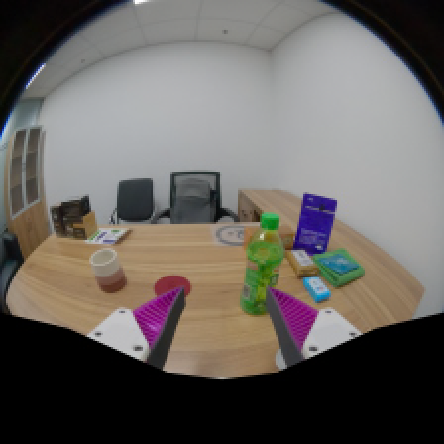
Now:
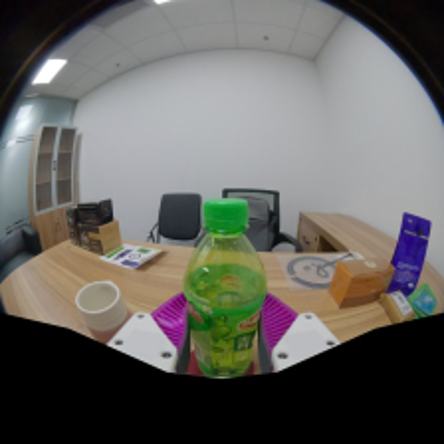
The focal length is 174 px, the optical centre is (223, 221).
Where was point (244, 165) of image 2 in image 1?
[191, 150]
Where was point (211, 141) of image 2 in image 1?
[160, 130]
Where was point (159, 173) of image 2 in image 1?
[115, 161]
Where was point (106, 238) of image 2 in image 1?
[87, 226]
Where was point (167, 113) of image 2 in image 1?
[122, 106]
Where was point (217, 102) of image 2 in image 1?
[168, 93]
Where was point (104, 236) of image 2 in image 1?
[86, 224]
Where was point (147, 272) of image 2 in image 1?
[122, 244]
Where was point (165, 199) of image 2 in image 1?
[122, 185]
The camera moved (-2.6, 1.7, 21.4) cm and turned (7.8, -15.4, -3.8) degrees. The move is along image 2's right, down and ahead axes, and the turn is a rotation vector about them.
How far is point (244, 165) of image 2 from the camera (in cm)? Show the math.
Same point in image 1: (191, 150)
Lens distortion: too large to triangulate
Estimated depth ~ 153.3 cm
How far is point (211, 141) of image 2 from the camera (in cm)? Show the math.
Same point in image 1: (160, 130)
Lens distortion: too large to triangulate
Estimated depth ~ 151.4 cm
